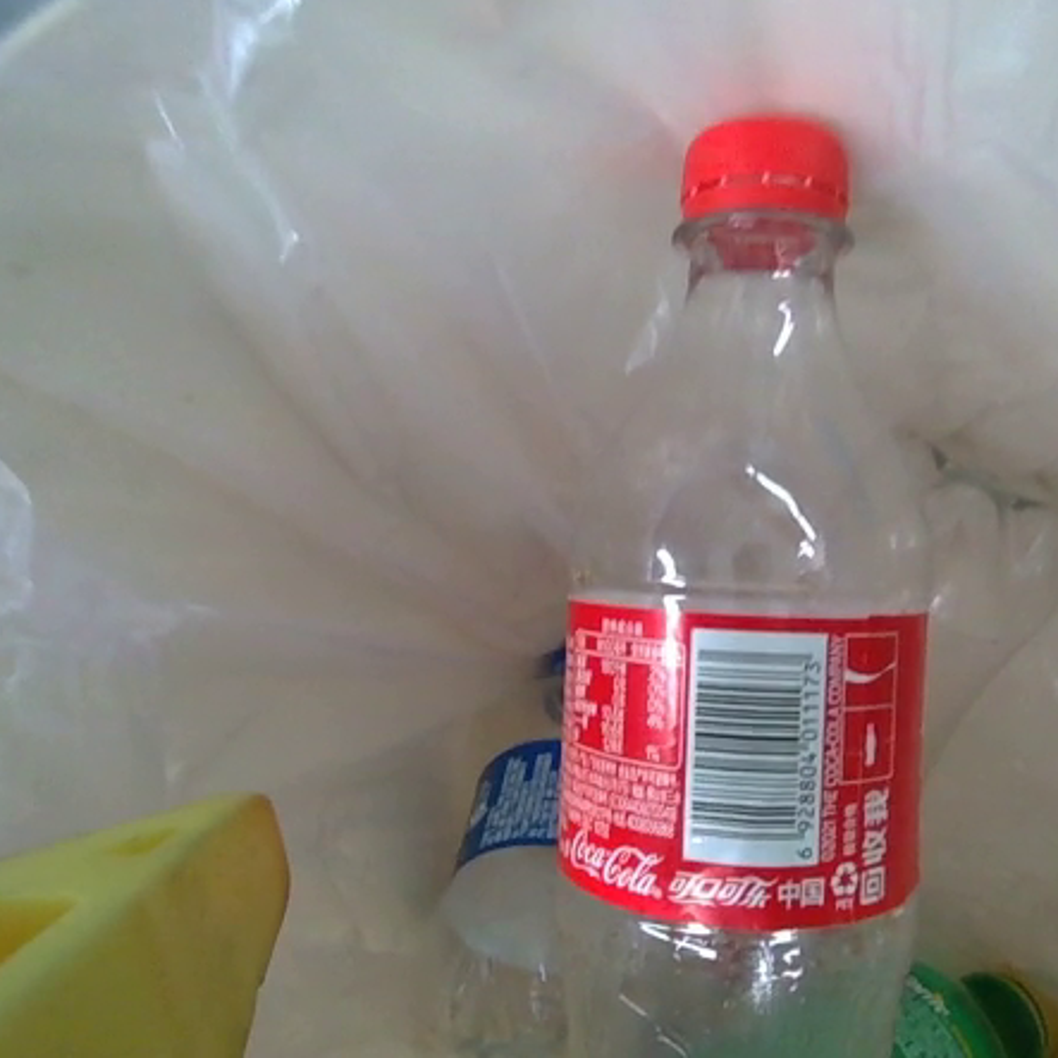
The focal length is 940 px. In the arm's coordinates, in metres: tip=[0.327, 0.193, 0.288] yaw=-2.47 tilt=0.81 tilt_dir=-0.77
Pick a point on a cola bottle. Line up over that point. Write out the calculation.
Cola bottle: at (743, 631)
Where the gripper would land: (728, 835)
Error right in the image ≈ 0.004 m
Error up in the image ≈ 0.029 m
Image right, in the arm's axes = (cos(yaw), sin(yaw)) = (cos(-2.47), sin(-2.47)) = (-0.783, -0.622)
Image up, in the arm's axes = (-sin(yaw), cos(yaw)) = (0.622, -0.783)
Move = error right × image right + error up × image up = 0.004 × (-0.783, -0.622) + 0.029 × (0.622, -0.783) = (0.015, -0.025) m
Goal = tip + move = (0.327, 0.193) + (0.015, -0.025) = (0.342, 0.168) m
Length of the move = √(0.015² + (-0.025)²) = 0.029 m
Lined up already (within 0.02 m)? 0.029 ≥ 0.02, so no
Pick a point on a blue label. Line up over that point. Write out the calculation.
Blue label: at (517, 801)
Where the gripper would land: (728, 835)
Error right in the image ≈ -0.069 m
Error up in the image ≈ 0.008 m
Image right, in the arm's axes = (cos(yaw), sin(yaw)) = (cos(-2.47), sin(-2.47)) = (-0.783, -0.622)
Image up, in the arm's axes = (-sin(yaw), cos(yaw)) = (0.622, -0.783)
Move = error right × image right + error up × image up = -0.069 × (-0.783, -0.622) + 0.008 × (0.622, -0.783) = (0.059, 0.037) m
Goal = tip + move = (0.327, 0.193) + (0.059, 0.037) = (0.386, 0.230) m
Length of the move = √(0.059² + 0.037²) = 0.070 m
Lined up already (within 0.02 m)? 0.070 ≥ 0.02, so no
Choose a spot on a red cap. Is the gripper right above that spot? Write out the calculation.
Red cap: at (765, 163)
Where the gripper would land: (728, 835)
Error right in the image ≈ 0.011 m
Error up in the image ≈ 0.107 m
Image right, in the arm's axes = (cos(yaw), sin(yaw)) = (cos(-2.47), sin(-2.47)) = (-0.783, -0.622)
Image up, in the arm's axes = (-sin(yaw), cos(yaw)) = (0.622, -0.783)
Move = error right × image right + error up × image up = 0.011 × (-0.783, -0.622) + 0.107 × (0.622, -0.783) = (0.058, -0.091) m
Goal = tip + move = (0.327, 0.193) + (0.058, -0.091) = (0.385, 0.102) m
Length of the move = √(0.058² + (-0.091)²) = 0.108 m
Lined up (within 0.02 m)? 0.108 ≥ 0.02, so no
